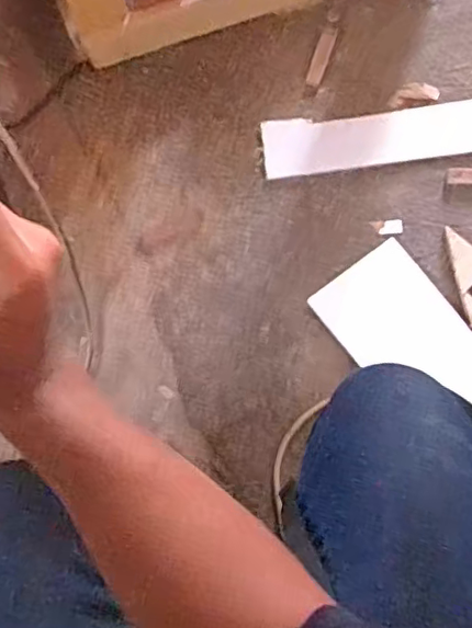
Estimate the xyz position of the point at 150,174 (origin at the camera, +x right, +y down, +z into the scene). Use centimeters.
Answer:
(-12.2, -21.1, 102.9)

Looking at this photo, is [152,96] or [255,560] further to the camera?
[152,96]

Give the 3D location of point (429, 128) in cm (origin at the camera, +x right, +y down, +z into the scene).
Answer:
(29.7, -28.1, 97.6)

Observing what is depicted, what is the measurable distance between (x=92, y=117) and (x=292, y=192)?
1.088 ft

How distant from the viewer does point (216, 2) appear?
3.247ft

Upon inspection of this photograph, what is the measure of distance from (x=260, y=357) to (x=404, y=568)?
1.412ft

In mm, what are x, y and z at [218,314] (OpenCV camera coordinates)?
(-19, 0, 963)

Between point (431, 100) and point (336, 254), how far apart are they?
0.943 ft

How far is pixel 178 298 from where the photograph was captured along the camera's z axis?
0.975 metres

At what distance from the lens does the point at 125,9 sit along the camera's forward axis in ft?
3.246

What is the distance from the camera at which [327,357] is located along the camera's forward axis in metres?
0.918

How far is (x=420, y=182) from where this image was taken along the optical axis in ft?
3.209

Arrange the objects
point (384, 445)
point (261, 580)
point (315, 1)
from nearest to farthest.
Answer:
point (261, 580), point (384, 445), point (315, 1)

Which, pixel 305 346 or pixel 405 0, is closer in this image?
pixel 305 346

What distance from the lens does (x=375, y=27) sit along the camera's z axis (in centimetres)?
104.1

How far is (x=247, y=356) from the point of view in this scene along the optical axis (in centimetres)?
93.9

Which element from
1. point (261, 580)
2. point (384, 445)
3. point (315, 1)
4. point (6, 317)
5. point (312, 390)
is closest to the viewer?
point (6, 317)

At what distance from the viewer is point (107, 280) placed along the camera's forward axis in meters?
0.978

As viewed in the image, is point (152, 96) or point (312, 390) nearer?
point (312, 390)

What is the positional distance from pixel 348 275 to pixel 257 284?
0.132 metres

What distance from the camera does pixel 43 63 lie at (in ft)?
3.503

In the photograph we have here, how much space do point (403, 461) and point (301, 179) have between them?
0.514 metres

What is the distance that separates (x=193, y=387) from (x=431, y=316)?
34.8cm
